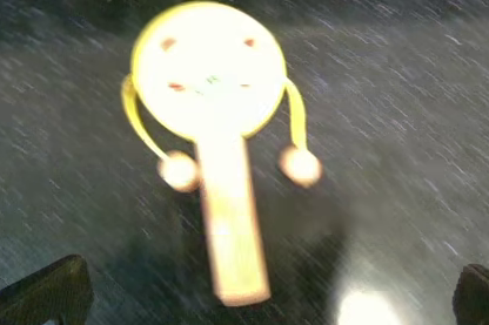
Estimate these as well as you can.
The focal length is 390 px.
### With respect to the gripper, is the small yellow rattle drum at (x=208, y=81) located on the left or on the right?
left

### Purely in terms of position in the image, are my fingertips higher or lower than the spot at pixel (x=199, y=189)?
lower

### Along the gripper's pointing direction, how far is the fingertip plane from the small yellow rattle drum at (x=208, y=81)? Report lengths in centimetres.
4.8

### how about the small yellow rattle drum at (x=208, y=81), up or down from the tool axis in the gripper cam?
up

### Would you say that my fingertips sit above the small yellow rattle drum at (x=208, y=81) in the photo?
no

